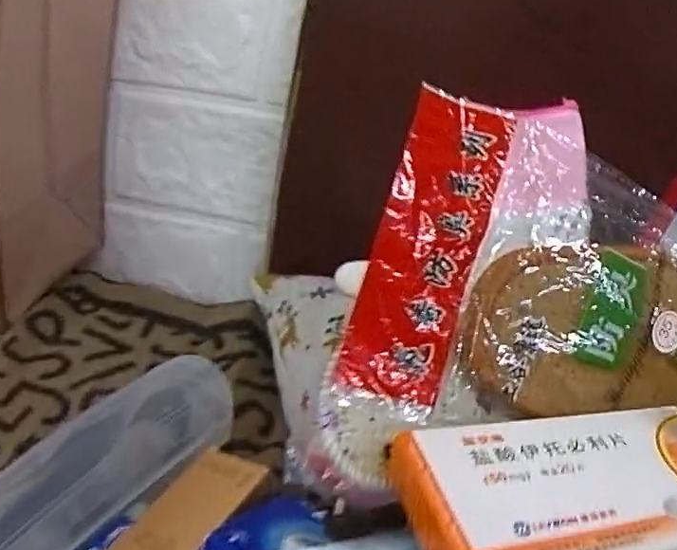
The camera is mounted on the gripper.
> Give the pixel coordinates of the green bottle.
This image doesn't seem to have a green bottle in it.
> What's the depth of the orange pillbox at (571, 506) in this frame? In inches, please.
7.6 inches
